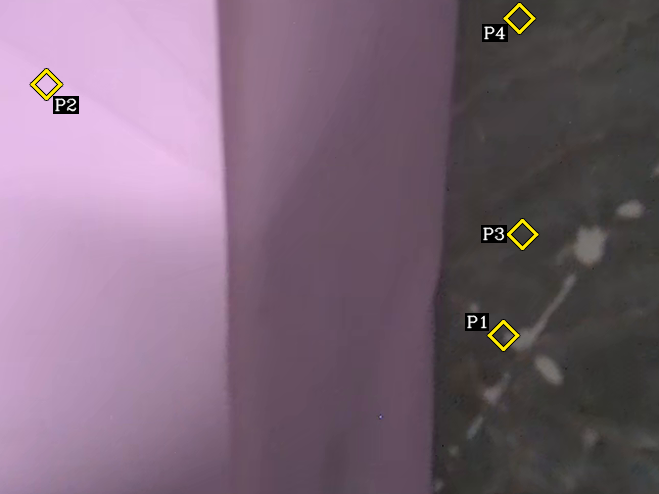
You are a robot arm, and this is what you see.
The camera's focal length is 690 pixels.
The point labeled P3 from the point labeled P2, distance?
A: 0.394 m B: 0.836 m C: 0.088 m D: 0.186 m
C: 0.088 m
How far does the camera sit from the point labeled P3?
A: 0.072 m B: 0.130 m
B: 0.130 m
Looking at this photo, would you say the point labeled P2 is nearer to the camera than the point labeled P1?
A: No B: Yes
B: Yes
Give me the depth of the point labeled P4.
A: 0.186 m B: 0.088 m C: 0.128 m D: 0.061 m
C: 0.128 m
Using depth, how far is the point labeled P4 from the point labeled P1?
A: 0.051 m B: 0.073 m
A: 0.051 m
